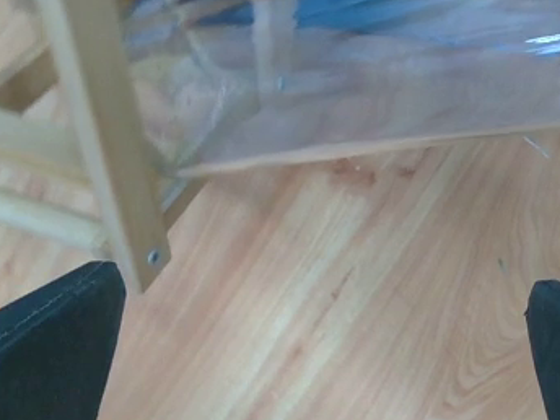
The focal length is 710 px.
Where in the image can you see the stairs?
The camera can't see the stairs from here.
